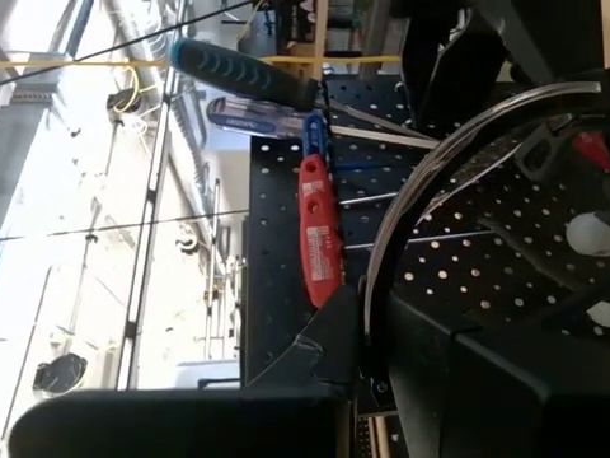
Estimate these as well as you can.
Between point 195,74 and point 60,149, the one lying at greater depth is point 60,149.
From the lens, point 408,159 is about 0.32 metres away.
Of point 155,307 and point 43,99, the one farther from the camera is point 155,307.
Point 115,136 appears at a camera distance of 3.70 metres.
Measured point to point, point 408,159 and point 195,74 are 0.19 metres apart.
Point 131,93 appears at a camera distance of 3.73 metres.
